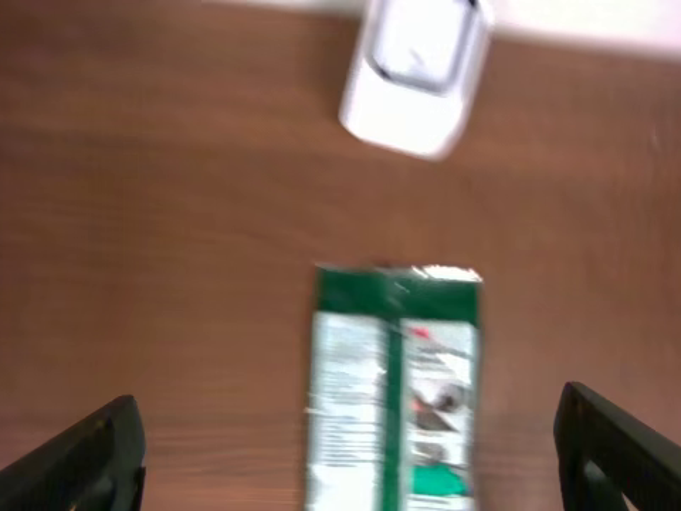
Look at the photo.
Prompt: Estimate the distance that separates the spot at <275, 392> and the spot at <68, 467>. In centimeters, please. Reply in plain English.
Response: The distance separating the spot at <275, 392> and the spot at <68, 467> is roughly 31.5 centimeters.

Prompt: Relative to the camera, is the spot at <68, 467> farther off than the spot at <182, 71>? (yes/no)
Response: No.

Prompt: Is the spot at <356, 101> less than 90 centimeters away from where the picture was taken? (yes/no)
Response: Yes.

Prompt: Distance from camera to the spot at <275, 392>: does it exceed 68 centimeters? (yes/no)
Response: No.

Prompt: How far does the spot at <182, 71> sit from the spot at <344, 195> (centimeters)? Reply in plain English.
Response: As the crow flies, the spot at <344, 195> to the spot at <182, 71> is 18.7 centimeters.

